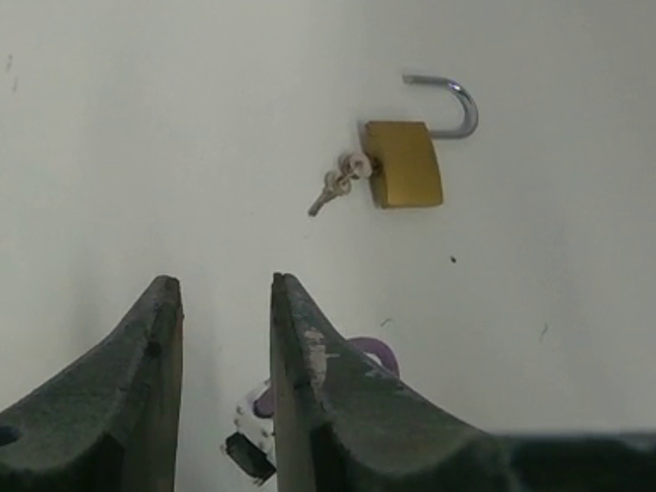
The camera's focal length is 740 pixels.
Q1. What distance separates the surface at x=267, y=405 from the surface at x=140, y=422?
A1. roughly 24.8 cm

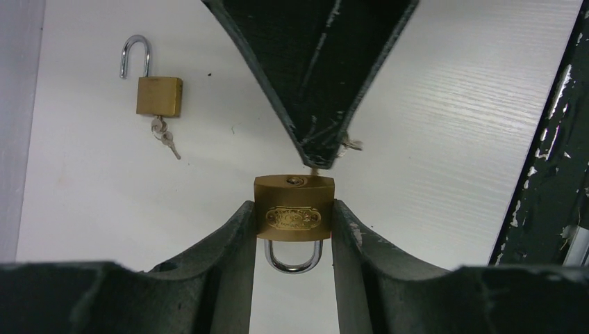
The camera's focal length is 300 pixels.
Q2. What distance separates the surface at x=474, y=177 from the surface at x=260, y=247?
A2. roughly 25.0 cm

